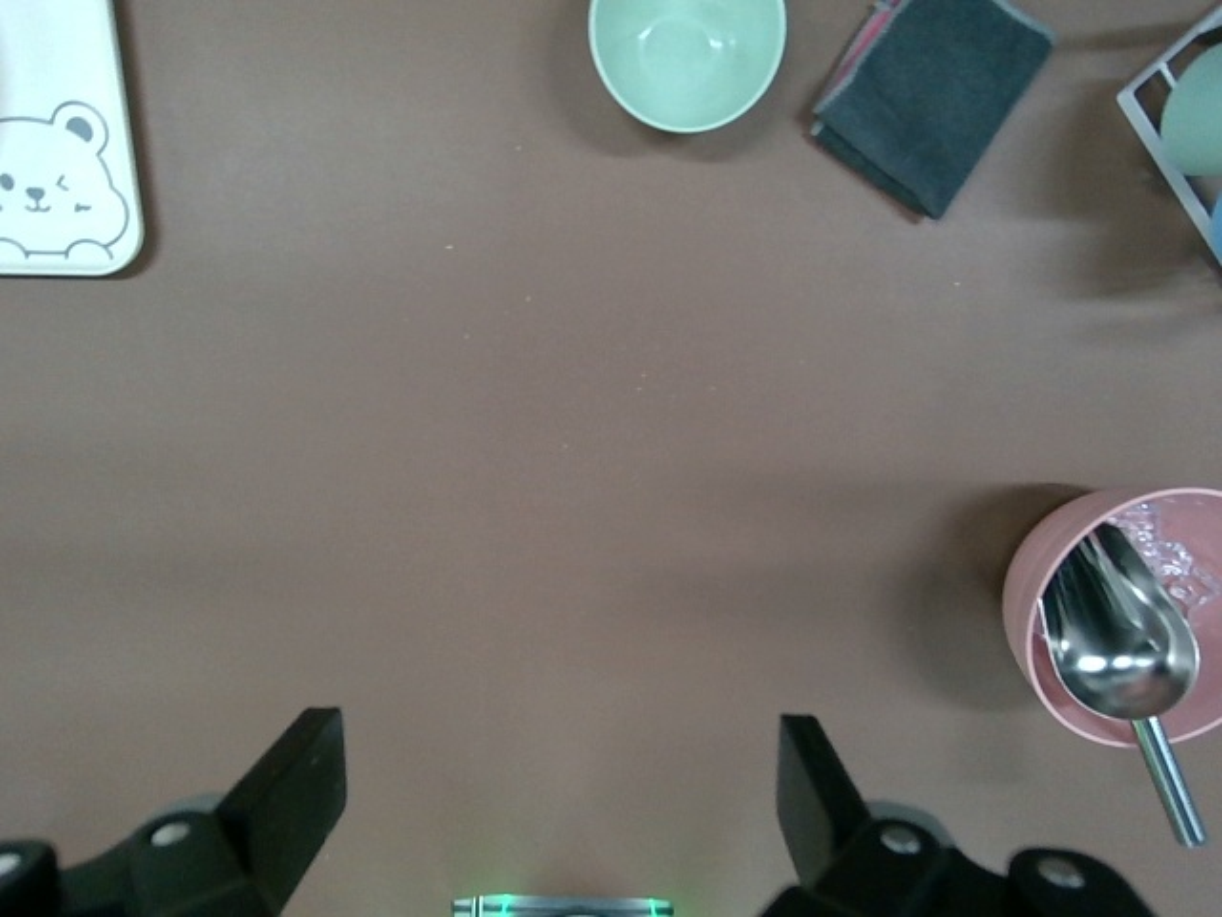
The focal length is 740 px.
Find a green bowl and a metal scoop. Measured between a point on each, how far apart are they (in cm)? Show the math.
Green bowl: at (684, 65), depth ≈ 49.4 cm
Metal scoop: at (1121, 644), depth ≈ 53.8 cm
Offset in the image plane ≈ 51.6 cm
Depth offset = 53.8 - 49.4 = 4.4 cm
Distance = sqrt(offset in the image plane^2 + depth offset^2) = sqrt(51.6^2 + 4.4^2) = 51.8 cm
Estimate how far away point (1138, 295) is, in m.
0.554
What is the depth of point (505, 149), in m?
0.509
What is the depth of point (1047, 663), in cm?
54.7
